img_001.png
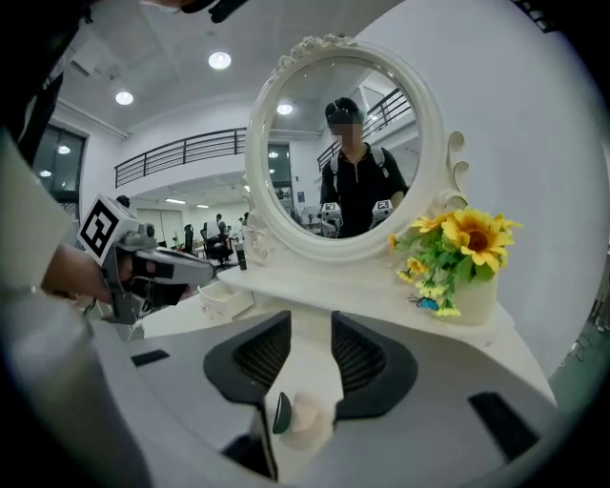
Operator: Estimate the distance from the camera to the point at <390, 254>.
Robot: 28.3 centimetres
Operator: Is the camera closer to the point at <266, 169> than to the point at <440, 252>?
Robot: No
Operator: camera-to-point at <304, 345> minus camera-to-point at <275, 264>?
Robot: -20.1 centimetres
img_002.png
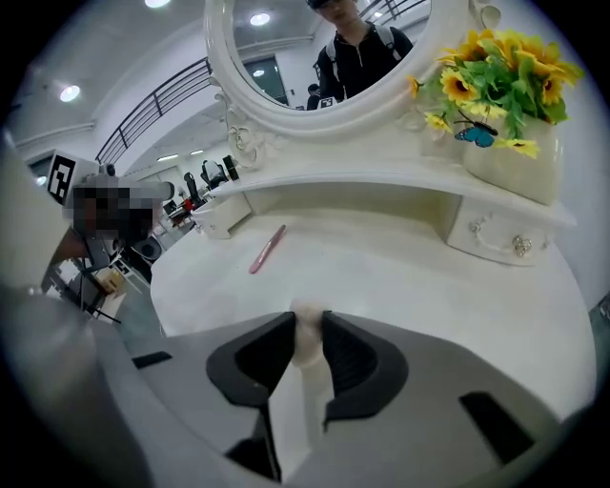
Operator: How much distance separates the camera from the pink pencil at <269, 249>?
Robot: 23.3 centimetres
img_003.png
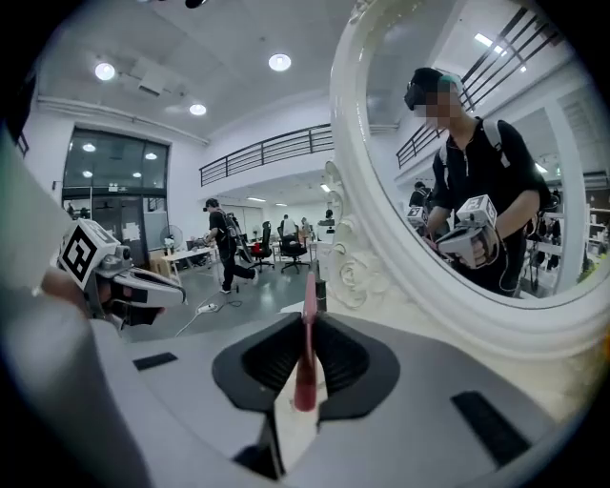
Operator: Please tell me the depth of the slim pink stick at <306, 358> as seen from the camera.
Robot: 8.9 centimetres
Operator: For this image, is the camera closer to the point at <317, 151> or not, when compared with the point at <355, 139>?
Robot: No
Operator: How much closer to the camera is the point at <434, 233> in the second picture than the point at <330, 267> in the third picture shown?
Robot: 15.6 centimetres
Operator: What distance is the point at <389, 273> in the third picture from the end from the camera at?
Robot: 29.9 centimetres
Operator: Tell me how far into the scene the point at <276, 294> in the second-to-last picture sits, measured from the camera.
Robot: 16.8 centimetres
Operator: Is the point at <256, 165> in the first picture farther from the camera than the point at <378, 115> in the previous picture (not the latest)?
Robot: Yes
